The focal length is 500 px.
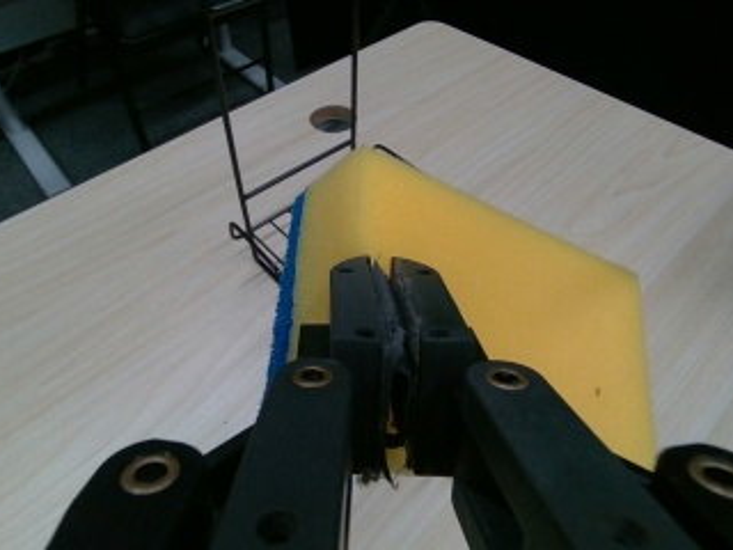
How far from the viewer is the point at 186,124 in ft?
4.795

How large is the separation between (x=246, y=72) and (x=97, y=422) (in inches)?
59.26

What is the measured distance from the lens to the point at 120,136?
146.6 cm

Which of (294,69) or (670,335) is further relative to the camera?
(294,69)

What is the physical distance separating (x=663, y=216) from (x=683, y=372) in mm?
159

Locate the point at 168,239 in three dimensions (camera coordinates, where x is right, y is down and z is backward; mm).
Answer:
(-166, -30, -406)

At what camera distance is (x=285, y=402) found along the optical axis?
0.066 m

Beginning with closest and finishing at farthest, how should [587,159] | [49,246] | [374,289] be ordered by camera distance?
1. [374,289]
2. [49,246]
3. [587,159]

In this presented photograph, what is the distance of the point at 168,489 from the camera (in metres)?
0.055

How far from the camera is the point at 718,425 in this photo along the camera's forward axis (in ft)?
1.057

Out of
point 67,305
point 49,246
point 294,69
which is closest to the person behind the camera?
point 67,305

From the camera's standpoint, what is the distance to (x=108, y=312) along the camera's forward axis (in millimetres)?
358

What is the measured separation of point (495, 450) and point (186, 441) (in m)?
0.283

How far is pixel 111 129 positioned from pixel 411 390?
1.676 m

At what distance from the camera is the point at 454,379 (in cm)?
8.0

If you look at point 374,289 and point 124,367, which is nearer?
point 374,289

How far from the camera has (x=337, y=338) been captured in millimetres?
80

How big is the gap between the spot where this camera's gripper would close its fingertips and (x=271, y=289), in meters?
0.275

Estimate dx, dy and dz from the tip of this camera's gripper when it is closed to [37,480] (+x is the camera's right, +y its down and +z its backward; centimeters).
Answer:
(-20.0, 11.6, -16.9)

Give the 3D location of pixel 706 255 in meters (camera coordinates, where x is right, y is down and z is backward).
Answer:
(0.275, -0.016, -0.417)

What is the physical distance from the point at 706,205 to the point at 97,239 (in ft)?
1.744

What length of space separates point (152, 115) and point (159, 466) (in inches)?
64.84

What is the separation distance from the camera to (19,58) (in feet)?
5.364

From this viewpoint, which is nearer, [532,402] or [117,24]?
[532,402]

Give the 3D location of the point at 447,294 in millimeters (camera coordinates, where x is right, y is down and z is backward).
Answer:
(15, 4, -96)

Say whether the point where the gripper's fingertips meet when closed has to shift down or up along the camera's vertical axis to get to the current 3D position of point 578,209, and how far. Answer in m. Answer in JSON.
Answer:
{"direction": "up", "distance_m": 0.064}

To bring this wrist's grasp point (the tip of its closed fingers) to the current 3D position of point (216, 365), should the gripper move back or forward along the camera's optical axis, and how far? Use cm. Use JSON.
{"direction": "forward", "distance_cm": 22.2}
